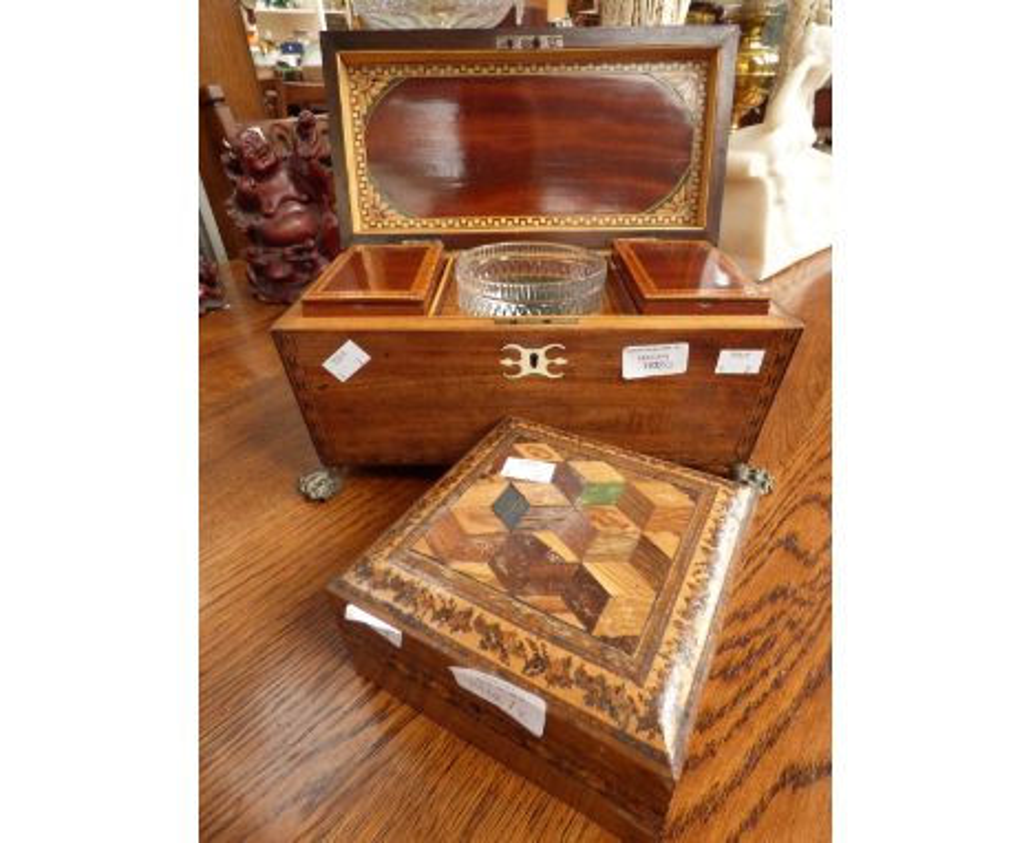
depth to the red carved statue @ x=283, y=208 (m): 0.62
